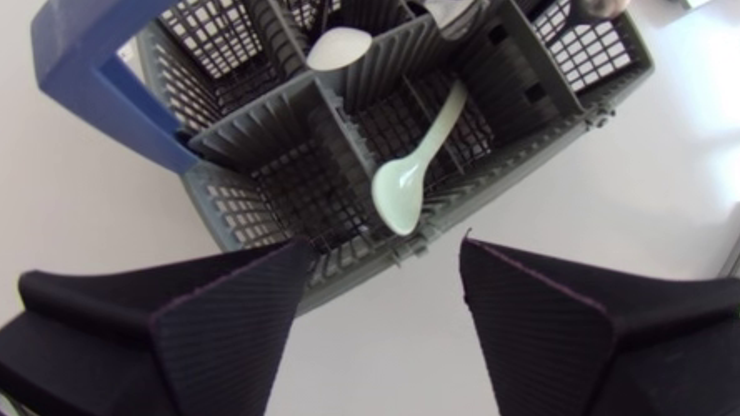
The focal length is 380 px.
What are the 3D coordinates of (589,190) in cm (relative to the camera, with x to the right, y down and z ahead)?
(17.6, -0.9, 26.8)

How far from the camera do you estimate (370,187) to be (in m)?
0.144

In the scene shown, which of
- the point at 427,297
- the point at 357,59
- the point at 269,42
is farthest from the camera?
the point at 427,297

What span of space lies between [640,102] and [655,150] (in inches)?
1.88

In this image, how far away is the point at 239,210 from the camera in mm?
163

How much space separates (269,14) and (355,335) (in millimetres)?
206

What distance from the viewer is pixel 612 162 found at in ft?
0.888

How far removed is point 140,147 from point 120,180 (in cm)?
19.5

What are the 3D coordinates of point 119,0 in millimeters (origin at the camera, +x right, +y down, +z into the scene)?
(-39, -29, 41)

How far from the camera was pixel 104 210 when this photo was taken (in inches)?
9.37

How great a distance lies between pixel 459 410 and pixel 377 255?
196 mm

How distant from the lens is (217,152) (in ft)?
0.491

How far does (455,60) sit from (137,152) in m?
0.187

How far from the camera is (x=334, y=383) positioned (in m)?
0.251

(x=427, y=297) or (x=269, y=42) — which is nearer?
(x=269, y=42)

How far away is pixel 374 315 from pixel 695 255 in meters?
0.329

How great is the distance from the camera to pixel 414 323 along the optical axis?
0.256m

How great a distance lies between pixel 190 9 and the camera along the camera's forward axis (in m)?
0.147

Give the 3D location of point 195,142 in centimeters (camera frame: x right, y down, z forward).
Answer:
(-6.5, -2.3, 12.9)

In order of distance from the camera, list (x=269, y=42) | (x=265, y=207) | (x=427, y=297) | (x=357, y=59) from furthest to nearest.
1. (x=427, y=297)
2. (x=265, y=207)
3. (x=269, y=42)
4. (x=357, y=59)

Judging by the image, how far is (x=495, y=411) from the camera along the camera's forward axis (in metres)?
0.261

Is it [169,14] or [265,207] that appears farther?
[265,207]
